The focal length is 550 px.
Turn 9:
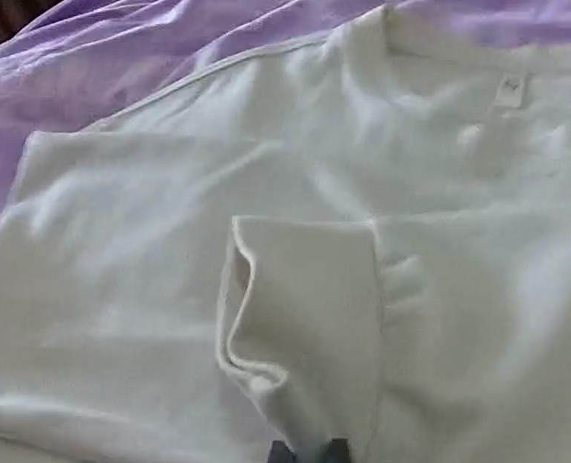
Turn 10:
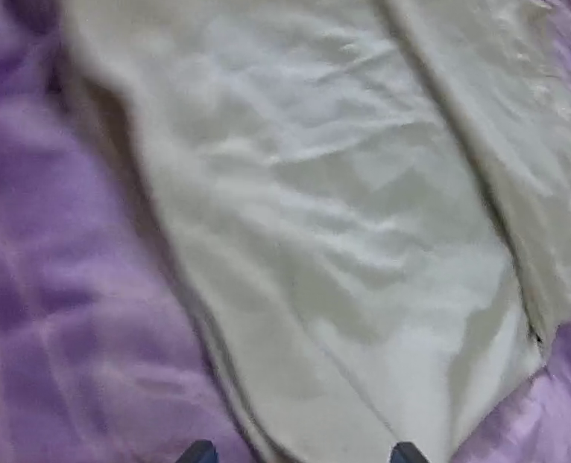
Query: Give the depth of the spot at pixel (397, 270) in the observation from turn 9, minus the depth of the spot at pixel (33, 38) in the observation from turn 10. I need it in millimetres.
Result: -29mm
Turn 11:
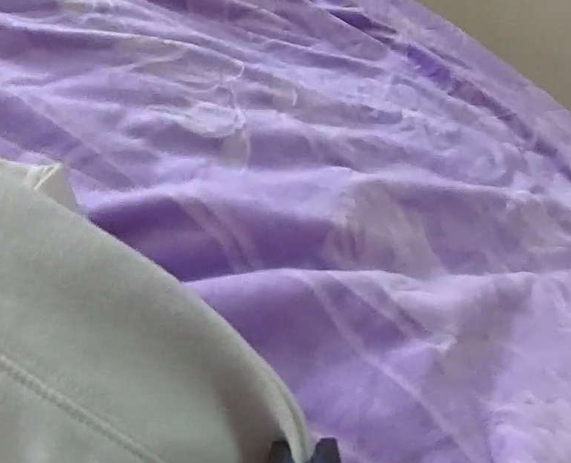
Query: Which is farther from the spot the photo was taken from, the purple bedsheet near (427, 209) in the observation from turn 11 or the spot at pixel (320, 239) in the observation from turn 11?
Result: the purple bedsheet near (427, 209) in the observation from turn 11
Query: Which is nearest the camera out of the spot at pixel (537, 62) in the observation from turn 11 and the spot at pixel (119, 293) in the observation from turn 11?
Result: the spot at pixel (119, 293) in the observation from turn 11
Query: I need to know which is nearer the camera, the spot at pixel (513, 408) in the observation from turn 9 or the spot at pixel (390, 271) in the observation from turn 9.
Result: the spot at pixel (513, 408) in the observation from turn 9
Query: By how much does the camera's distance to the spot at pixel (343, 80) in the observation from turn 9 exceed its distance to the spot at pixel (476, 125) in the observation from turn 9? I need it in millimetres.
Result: 38mm
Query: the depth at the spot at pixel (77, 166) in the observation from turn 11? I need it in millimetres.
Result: 208mm
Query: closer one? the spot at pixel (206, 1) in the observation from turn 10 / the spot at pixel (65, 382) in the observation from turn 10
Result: the spot at pixel (65, 382) in the observation from turn 10
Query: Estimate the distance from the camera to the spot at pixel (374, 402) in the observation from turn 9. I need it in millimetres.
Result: 142mm
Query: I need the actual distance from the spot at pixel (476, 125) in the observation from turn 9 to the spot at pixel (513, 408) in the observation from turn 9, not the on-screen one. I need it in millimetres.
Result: 137mm
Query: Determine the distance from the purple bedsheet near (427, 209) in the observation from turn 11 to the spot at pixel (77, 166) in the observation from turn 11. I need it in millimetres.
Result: 203mm
